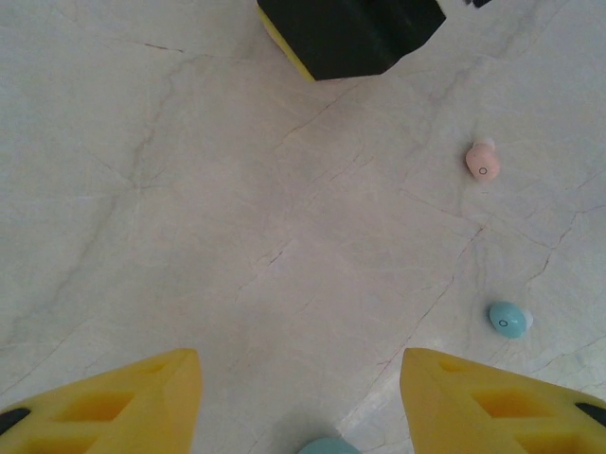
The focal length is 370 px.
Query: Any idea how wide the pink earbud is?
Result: 1.7 cm
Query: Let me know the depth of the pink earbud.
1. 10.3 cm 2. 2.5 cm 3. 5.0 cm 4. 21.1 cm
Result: 4. 21.1 cm
